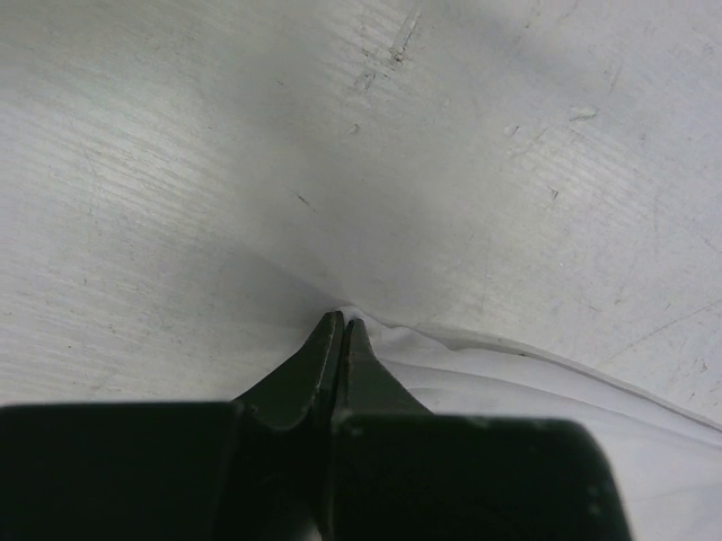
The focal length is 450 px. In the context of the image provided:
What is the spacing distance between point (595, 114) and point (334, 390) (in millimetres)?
113

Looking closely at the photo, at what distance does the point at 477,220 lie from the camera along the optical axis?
0.466 ft

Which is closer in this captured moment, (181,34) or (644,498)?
(181,34)

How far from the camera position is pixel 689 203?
153 millimetres

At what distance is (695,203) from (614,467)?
5.55 inches

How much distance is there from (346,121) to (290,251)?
1.66 inches

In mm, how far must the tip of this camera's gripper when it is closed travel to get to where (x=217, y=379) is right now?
49

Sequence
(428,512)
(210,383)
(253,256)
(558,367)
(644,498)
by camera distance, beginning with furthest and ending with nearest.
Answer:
(644,498) → (558,367) → (210,383) → (253,256) → (428,512)

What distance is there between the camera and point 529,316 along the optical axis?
0.541ft

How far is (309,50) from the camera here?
111 mm

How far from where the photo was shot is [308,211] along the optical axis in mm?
131

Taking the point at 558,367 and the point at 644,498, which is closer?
the point at 558,367

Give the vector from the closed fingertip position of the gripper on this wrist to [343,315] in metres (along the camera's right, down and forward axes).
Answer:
(0.000, -0.004, 0.001)

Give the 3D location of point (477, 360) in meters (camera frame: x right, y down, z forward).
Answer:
(0.046, 0.033, 0.171)

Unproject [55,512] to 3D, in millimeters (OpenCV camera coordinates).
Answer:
(-20, 16, 29)

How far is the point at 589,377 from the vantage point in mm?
187

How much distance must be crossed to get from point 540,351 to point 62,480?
0.566 feet

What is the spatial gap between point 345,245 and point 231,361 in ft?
0.188

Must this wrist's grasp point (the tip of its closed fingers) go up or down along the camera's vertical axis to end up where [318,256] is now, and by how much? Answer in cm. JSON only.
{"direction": "up", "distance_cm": 2.3}

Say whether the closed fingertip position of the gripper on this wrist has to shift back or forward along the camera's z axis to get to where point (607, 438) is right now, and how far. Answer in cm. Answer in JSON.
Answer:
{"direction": "forward", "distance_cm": 6.0}

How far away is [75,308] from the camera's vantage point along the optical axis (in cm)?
13.4

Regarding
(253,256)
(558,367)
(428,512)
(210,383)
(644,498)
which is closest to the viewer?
(428,512)

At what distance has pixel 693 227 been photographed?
15.8cm

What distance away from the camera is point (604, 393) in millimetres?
193

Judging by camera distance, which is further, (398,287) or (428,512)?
(398,287)

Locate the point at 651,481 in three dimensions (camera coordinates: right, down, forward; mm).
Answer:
(158, 111, 236)

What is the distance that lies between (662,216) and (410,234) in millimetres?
91
